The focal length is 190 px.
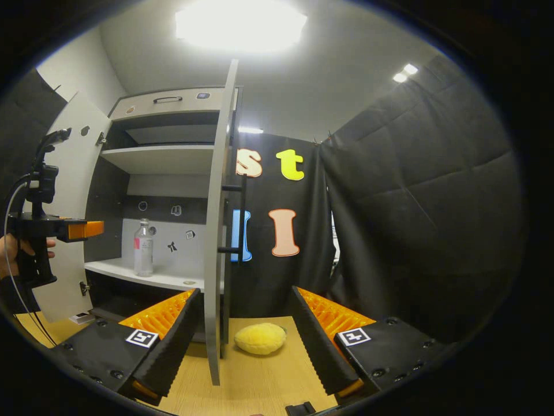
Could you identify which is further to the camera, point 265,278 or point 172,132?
point 265,278

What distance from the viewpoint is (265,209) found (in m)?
0.595

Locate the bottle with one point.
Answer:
(142, 248)

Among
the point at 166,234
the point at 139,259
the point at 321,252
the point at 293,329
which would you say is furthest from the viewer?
the point at 321,252

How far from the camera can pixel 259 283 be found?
525mm

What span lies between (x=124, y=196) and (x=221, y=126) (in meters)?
0.356

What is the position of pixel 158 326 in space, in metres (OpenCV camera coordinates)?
(-0.063, 0.078, 0.068)

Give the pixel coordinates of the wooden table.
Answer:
(244, 381)

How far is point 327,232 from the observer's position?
0.647 metres

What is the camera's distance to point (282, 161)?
690mm

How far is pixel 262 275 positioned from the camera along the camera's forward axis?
0.533m

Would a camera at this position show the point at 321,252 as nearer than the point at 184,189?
No

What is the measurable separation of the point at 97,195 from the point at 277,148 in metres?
0.642

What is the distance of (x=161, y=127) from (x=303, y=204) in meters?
0.528

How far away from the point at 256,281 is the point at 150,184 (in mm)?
437

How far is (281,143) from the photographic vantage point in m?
0.725

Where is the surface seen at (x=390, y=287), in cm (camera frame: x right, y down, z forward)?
(32.4, 23.5, 38.8)

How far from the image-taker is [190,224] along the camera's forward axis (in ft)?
1.259

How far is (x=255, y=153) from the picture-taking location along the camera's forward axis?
26.00 inches
